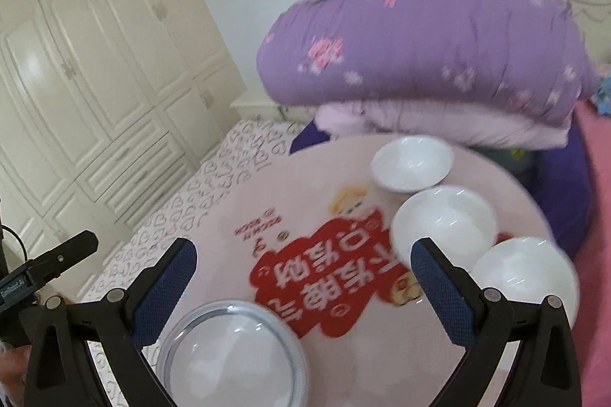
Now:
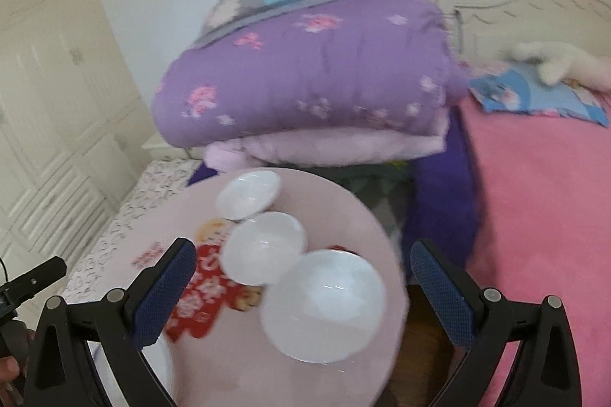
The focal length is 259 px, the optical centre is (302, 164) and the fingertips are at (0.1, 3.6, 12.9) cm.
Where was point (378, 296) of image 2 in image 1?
[572, 291]
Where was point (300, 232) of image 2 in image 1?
[490, 212]
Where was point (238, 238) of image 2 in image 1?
[412, 212]
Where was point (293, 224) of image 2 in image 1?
[482, 202]
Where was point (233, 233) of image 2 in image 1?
[404, 205]
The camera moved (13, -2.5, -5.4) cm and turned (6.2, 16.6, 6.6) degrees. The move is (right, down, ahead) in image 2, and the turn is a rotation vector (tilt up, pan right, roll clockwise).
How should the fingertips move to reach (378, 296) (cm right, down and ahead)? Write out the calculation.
Same point in image 1: (572, 291)
Lens distortion: too large to triangulate
Estimated depth ≈ 21.7 cm
Right of the camera ≈ 7.4 cm
Down from the camera ≈ 12.7 cm
Offset = (right, down, depth) - fingertips = (7.4, 12.7, 21.7) - (0.1, 3.6, 12.9) = (7.3, 9.1, 8.8) cm
Is that point where the fingertips would close? no
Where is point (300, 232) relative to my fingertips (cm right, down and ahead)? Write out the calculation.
Same point in image 1: (490, 212)
Lens distortion: too large to triangulate
Estimated depth ≈ 30.5 cm
Right of the camera ≈ -0.2 cm
Down from the camera ≈ 8.2 cm
Offset = (right, down, depth) - fingertips = (-0.2, 8.2, 30.5) - (0.1, 3.6, 12.9) = (-0.3, 4.6, 17.6) cm
Is that point where the fingertips would close? no
